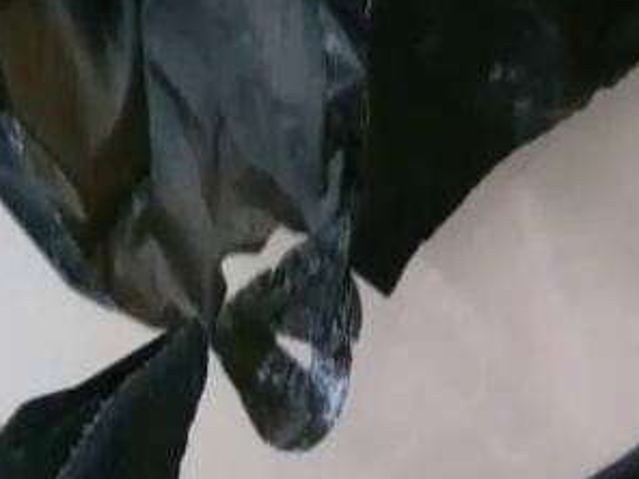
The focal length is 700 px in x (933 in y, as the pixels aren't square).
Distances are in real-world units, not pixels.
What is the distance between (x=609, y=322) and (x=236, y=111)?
370 mm

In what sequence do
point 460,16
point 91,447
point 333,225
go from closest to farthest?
point 91,447
point 333,225
point 460,16

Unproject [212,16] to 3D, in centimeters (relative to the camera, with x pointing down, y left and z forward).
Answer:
(-4.6, 2.9, 20.9)

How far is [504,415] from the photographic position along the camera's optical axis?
55.4 centimetres

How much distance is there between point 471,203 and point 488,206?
0.01m

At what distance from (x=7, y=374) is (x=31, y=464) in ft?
2.01

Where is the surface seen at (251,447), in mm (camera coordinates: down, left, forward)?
(141, 59, 636)

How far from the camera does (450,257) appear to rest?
1.591ft

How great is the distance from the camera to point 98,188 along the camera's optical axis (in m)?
0.22

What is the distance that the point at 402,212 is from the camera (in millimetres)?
405

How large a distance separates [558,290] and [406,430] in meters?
0.17

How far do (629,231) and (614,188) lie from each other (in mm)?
29

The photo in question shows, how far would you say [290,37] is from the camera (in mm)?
202

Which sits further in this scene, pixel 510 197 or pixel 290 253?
pixel 510 197

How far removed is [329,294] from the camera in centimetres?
21.9

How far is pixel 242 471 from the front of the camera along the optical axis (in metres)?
0.66

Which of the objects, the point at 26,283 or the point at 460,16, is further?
the point at 26,283

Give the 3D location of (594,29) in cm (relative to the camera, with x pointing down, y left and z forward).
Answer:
(-7.4, -12.9, 31.9)

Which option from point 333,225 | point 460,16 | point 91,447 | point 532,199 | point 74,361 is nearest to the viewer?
point 91,447

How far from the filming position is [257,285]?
0.22 meters

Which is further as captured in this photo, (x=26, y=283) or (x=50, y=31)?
(x=26, y=283)

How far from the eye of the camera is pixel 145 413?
99 millimetres

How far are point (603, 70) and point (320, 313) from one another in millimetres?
191
